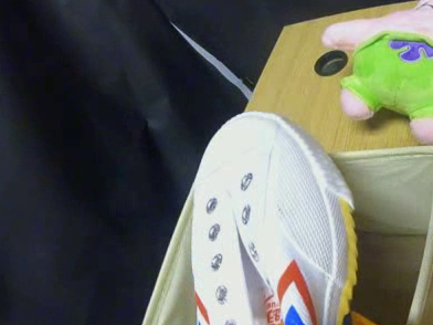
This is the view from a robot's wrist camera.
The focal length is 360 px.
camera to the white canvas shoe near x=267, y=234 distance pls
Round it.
about 14 cm
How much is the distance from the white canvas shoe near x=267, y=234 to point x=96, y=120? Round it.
about 72 cm
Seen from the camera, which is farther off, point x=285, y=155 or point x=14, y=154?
point x=14, y=154
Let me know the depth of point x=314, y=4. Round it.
about 70 cm
